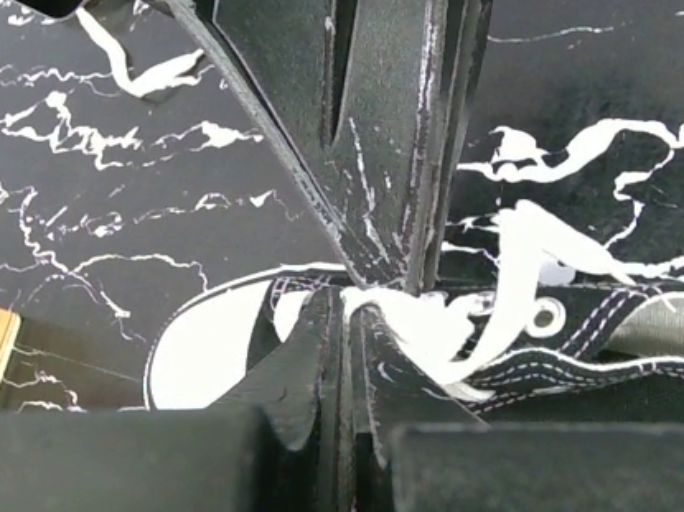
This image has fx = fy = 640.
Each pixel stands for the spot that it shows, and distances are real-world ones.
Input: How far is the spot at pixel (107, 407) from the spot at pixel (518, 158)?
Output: approx 21.1 centimeters
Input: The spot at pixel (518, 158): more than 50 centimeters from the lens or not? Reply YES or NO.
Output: NO
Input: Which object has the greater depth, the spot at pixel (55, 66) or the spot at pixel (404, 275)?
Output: My answer is the spot at pixel (55, 66).
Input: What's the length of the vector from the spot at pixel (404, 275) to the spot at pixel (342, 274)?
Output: That's roughly 9.0 centimeters.
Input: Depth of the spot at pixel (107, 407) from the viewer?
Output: The depth is 29.8 centimeters.
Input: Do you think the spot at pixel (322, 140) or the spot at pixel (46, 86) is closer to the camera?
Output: Should be the spot at pixel (322, 140).
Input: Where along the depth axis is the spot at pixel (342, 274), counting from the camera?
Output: 21.6 centimeters or so.
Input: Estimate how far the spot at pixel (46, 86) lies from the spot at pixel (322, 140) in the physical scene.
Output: About 37.1 centimeters.
